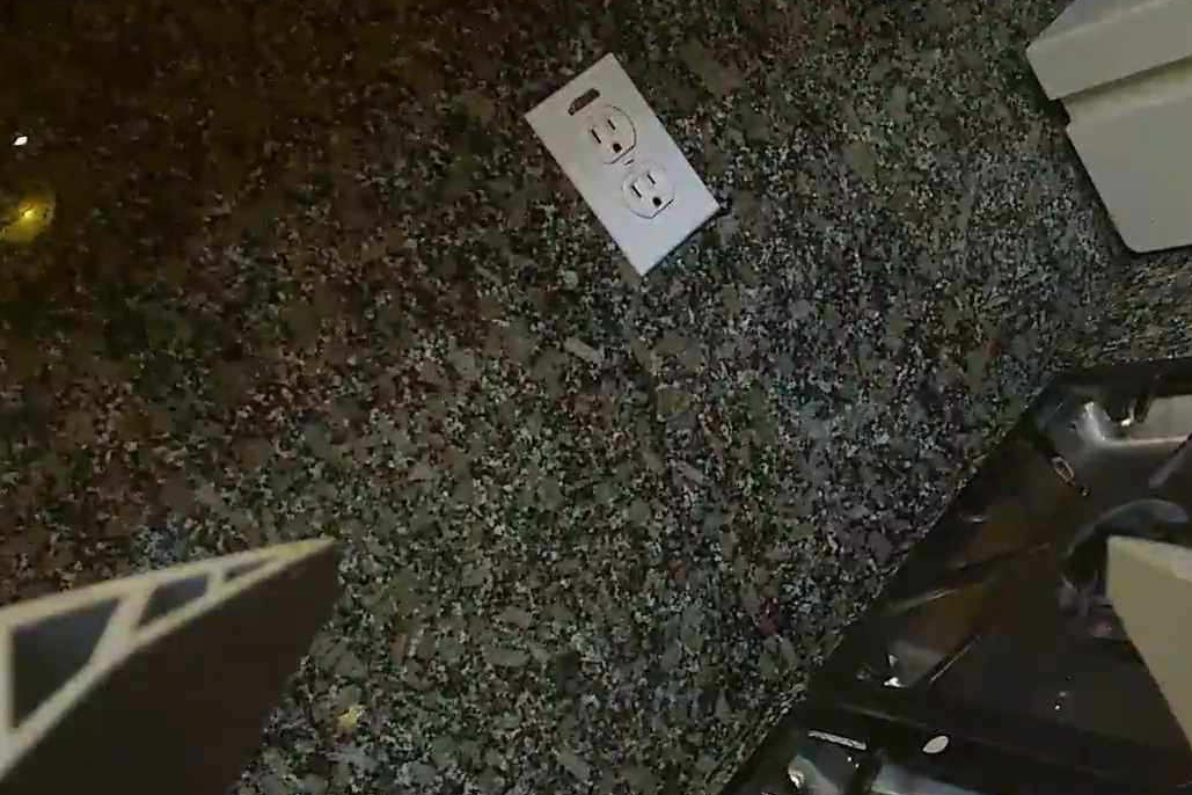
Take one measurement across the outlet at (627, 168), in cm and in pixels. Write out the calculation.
True span ≈ 11.2 cm
Edges: (566, 83), (680, 242)
Span in pixels = √((680 - 566)² + (242 - 83)²) = 196 px
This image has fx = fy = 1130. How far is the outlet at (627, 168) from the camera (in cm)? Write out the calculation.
Depth = focal length × true span / span in pixels = 1130 × 11.2 / 196 = 64.6 cm
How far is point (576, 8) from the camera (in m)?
0.646
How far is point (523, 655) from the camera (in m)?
0.581
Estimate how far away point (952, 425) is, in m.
0.748
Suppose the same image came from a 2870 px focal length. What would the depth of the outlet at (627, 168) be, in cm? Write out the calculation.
Depth = focal length × true span / span in pixels = 2870 × 11.2 / 196 = 164.0 cm
